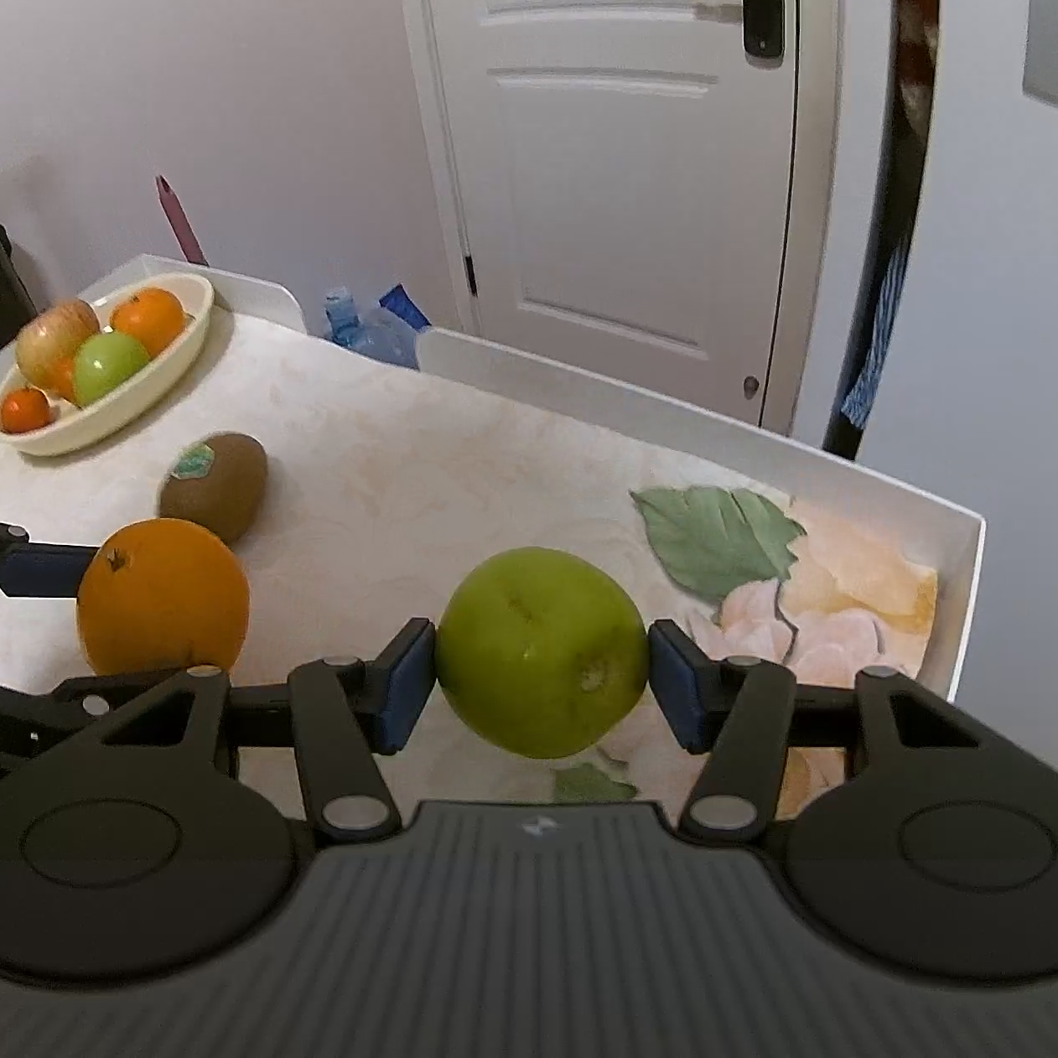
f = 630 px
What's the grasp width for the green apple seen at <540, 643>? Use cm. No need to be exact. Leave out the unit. 4
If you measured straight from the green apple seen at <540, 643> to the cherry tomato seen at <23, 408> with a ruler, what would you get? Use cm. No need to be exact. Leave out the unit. 42
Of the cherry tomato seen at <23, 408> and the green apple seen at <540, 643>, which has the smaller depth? green apple
